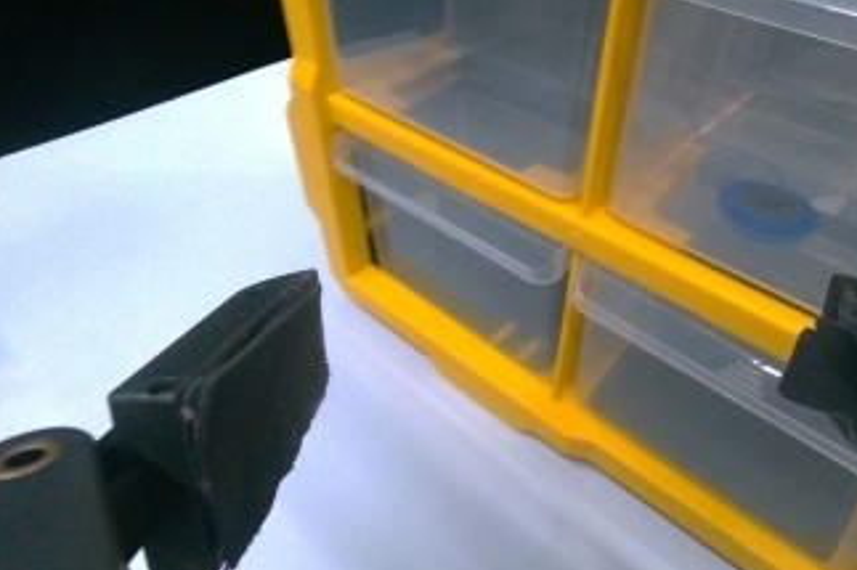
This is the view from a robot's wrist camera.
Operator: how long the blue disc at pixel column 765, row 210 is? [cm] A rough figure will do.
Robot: 2
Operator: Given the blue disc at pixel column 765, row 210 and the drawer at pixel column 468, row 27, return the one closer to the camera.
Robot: blue disc
